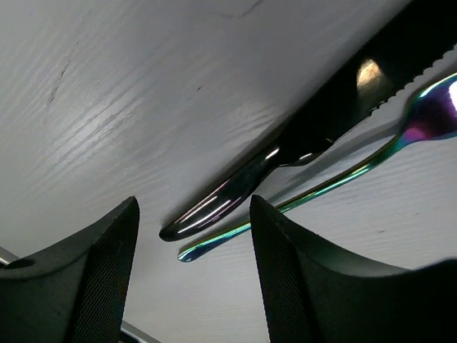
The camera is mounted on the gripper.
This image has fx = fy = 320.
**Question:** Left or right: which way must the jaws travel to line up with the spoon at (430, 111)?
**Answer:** The lateral correction needed for the spoon at (430, 111) is to the right.

